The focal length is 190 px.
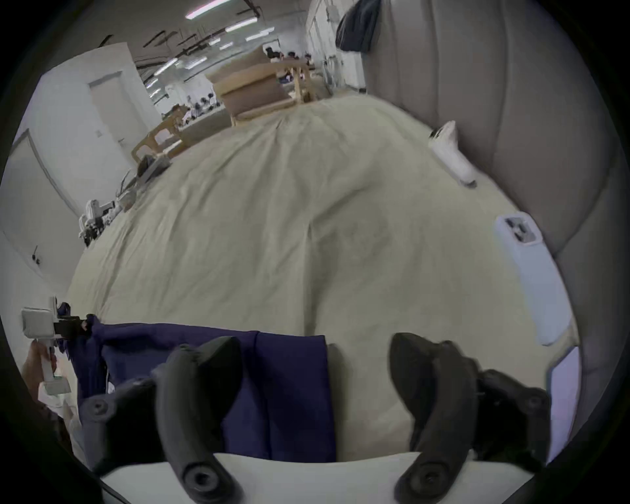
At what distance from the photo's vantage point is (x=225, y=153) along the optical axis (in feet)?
1.289

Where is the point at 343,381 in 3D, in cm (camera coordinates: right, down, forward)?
(1.9, 8.7, 10.6)

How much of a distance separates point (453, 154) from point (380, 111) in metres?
0.282

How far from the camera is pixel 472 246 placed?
0.135 m

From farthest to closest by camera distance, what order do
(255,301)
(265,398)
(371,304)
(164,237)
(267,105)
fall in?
(267,105) > (164,237) > (255,301) > (371,304) > (265,398)

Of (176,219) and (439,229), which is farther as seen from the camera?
(176,219)

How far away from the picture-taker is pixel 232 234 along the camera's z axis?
208mm

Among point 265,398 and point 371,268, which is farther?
point 371,268

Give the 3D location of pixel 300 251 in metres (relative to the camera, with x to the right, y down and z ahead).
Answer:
(-0.014, -0.001, 0.173)

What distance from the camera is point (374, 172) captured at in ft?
0.717

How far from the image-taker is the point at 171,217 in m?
0.281

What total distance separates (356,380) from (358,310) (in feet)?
0.165

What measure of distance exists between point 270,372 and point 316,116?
1.748ft

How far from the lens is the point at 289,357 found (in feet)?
0.328

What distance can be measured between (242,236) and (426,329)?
0.200 m

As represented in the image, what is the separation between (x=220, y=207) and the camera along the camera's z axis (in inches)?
9.81

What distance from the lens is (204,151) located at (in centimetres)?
48.3

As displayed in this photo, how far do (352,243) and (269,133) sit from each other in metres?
0.400

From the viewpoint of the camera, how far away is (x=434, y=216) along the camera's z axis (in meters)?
0.163

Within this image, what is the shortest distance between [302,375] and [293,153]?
0.315 metres

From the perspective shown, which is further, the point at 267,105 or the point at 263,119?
the point at 267,105

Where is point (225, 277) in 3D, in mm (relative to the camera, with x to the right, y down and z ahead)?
(-91, 25, 175)

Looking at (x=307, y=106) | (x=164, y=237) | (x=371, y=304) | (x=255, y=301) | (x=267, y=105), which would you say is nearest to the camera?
(x=371, y=304)
